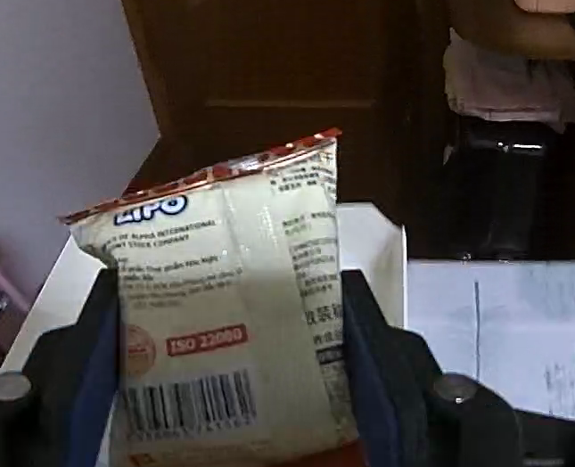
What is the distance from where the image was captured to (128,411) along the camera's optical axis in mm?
103

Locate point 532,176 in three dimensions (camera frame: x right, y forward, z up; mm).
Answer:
(537, 1105, 107)

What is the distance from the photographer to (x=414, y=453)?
71 mm

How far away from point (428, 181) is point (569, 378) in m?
1.191

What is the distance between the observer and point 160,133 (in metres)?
1.801

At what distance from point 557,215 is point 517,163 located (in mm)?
181

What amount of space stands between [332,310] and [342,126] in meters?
1.563

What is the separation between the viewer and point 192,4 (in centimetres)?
143.7

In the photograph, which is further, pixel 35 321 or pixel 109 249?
pixel 35 321

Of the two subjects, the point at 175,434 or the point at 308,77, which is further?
the point at 308,77

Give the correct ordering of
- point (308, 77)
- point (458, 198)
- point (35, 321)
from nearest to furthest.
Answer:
point (35, 321), point (458, 198), point (308, 77)

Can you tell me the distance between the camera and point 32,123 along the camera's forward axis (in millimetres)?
1172

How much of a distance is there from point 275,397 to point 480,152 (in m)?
1.094

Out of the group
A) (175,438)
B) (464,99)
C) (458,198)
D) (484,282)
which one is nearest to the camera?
(175,438)

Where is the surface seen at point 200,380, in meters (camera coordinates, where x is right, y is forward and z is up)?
(-0.016, 0.103, -0.029)

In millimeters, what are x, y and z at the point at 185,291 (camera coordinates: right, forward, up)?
(-20, 108, -12)

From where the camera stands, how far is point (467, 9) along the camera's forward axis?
84.4 centimetres

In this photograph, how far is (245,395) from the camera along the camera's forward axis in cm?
10.3

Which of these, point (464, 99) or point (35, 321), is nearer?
point (35, 321)

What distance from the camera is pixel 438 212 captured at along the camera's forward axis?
1.446m

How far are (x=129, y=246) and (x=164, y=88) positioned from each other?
1.671 meters

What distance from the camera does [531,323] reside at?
1.537 feet

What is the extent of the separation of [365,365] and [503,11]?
90.5cm
